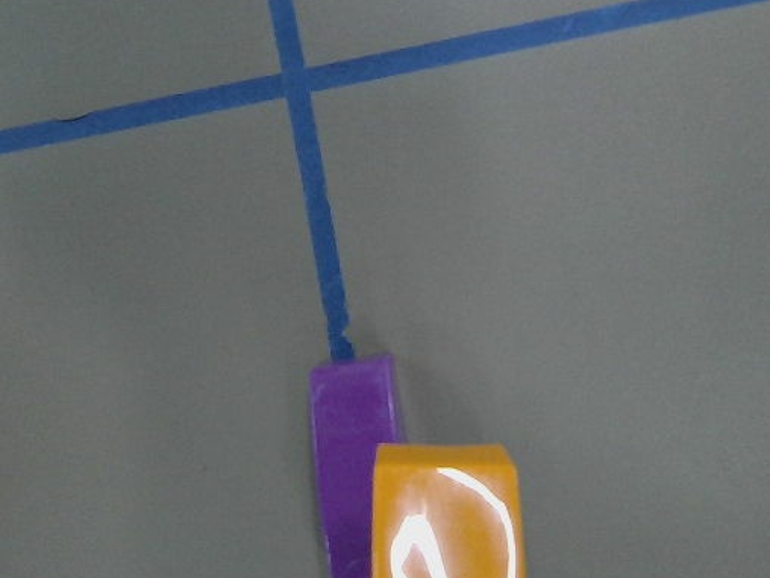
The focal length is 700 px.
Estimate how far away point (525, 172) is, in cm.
27.5
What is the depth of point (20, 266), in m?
0.295
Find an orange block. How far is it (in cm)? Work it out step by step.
Pixel: (446, 531)
Edge pixels: (373, 539), (522, 539)
Span in the image = 522 - 373 = 149 px
Actual span ≈ 3.1 cm
Distance from the camera = focal length * actual span / span in the image = 700 * 3.1 / 149 = 14.6 cm
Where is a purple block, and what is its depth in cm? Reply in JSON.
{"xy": [352, 392], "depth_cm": 25.5}
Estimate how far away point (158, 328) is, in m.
0.290
